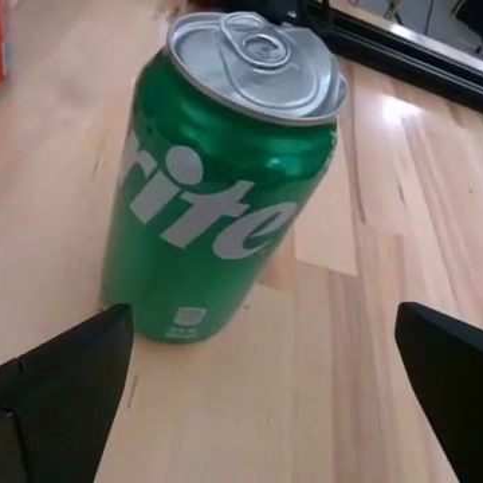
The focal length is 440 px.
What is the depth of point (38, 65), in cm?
29.0
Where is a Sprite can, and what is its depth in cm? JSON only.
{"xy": [226, 176], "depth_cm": 11.5}
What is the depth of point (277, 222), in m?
0.133
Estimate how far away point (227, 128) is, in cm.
11.2
